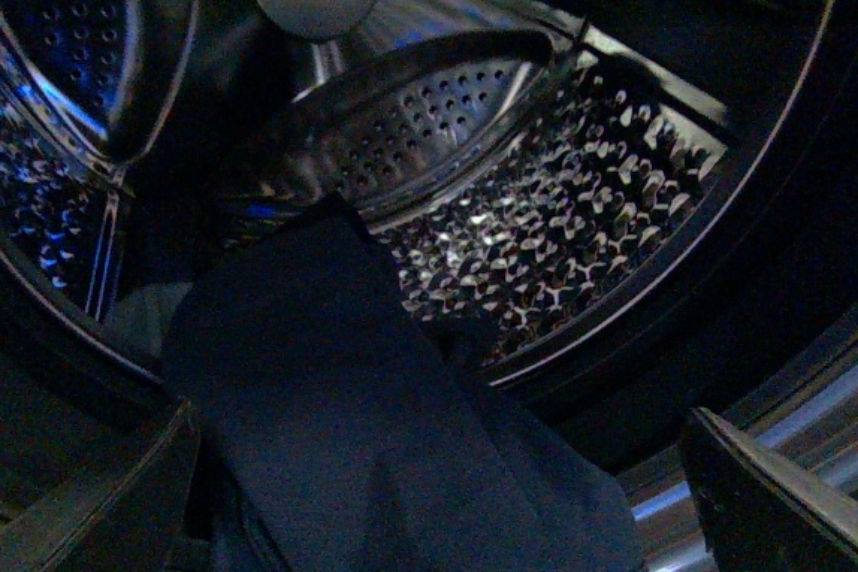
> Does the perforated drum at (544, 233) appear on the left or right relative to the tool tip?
right
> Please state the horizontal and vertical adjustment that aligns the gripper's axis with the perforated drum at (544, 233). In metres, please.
0.130 right, then 0.125 down
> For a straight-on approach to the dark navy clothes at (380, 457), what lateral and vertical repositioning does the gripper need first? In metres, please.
0.010 left, then 0.114 down
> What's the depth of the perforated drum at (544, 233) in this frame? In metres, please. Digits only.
0.502
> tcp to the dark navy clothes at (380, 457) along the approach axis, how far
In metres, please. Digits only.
0.112
